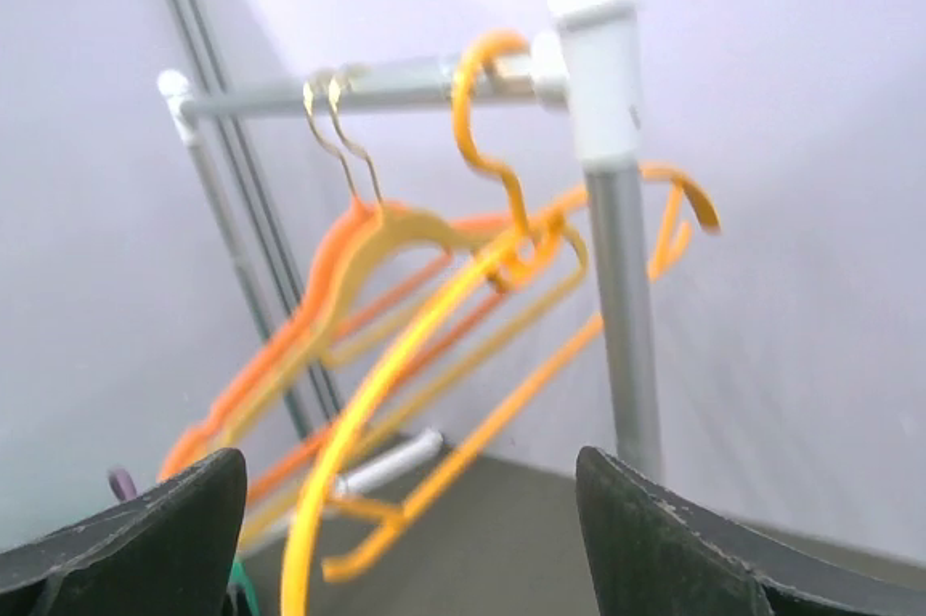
**Question:** How far must the end effector move forward until its tips are level with the hook near (341, 81)?
**Answer:** About 26.2cm.

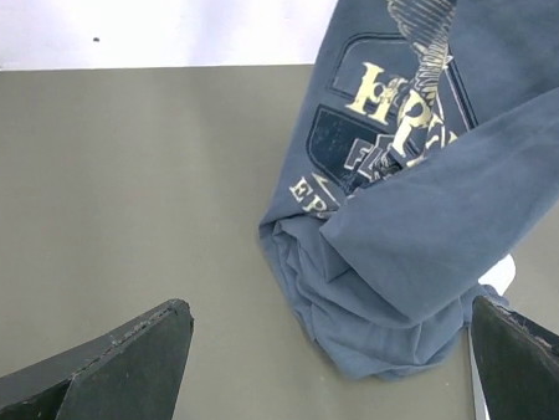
**Question:** How far must the end effector move forward until its tips are level with the cloth near (477, 78)?
**Answer:** About 17.2cm.

